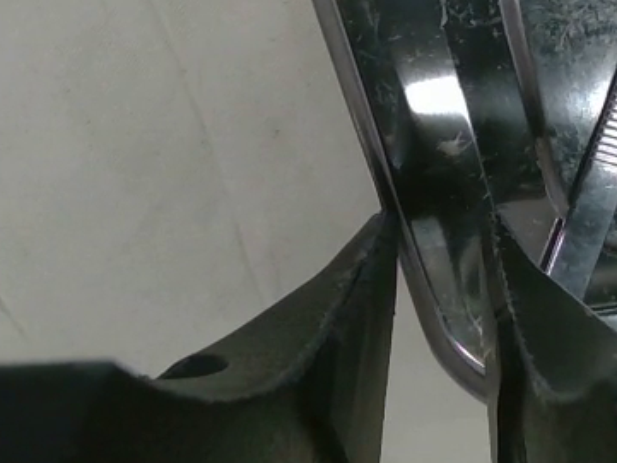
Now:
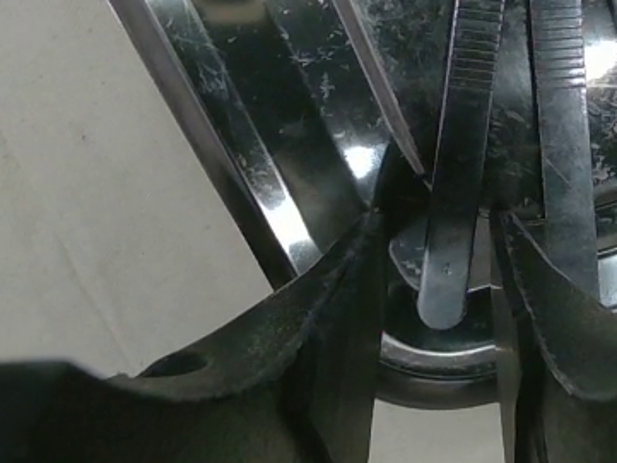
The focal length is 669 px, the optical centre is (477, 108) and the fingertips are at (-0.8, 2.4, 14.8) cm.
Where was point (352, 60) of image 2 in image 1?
[514, 92]
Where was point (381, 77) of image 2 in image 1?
[538, 110]
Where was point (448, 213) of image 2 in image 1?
[576, 241]
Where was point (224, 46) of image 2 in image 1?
[402, 65]
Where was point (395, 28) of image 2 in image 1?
[561, 68]
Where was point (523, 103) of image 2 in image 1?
out of view
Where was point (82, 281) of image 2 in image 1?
[250, 263]
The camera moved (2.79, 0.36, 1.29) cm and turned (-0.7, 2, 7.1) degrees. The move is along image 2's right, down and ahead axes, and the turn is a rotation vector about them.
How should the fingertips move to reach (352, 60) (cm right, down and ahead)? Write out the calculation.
Same point in image 1: (514, 92)
Lens distortion: small
Corrected for the turn = (514, 92) rotated by (0.7, -2, -7.1) degrees = (488, 81)
Shift in x = 488 - 352 = 136 px
Pixels from centre = 488 - 477 = 11 px
Depth = (focal length · move right - pixels from centre · move ahead) / shift = (669 · 2.79 - 11 · 1.29) / 136 = (1866.51 - 14.19) / 136 = 1852.32 / 136 = 13.6 cm
Right of the camera = (x - centre x) · depth / focal length = (352 - 477) · 13.6 / 669 = -2.5 cm
Down from the camera = (y - centre y) · depth / focal length = (60 - 108) · 13.6 / 669 = -1.0 cm
Offset = (right, down, depth) - fingertips = (-2.5, -1.0, 13.6) - (-0.8, 2.4, 14.8) = (-1.7, -3.4, -1.2) cm
Is that point where the fingertips would close? no
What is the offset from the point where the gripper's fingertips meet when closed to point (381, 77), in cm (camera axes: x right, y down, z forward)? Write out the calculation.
Same point in image 1: (538, 110)
Lens distortion: small
Corrected for the turn = (538, 110) rotated by (0.7, -2, -7.1) degrees = (514, 96)
Shift in x = 514 - 381 = 133 px
Pixels from centre = 514 - 477 = 37 px
Depth = (focal length · move right - pixels from centre · move ahead) / shift = (669 · 2.79 - 37 · 1.29) / 133 = (1866.51 - 47.73) / 133 = 1818.78 / 133 = 13.7 cm
Right of the camera = (x - centre x) · depth / focal length = (381 - 477) · 13.7 / 669 = -2.0 cm
Down from the camera = (y - centre y) · depth / focal length = (77 - 108) · 13.7 / 669 = -0.6 cm
Offset = (right, down, depth) - fingertips = (-2.0, -0.6, 13.7) - (-0.8, 2.4, 14.8) = (-1.2, -3.0, -1.1) cm
Is that point where the fingertips would close? no
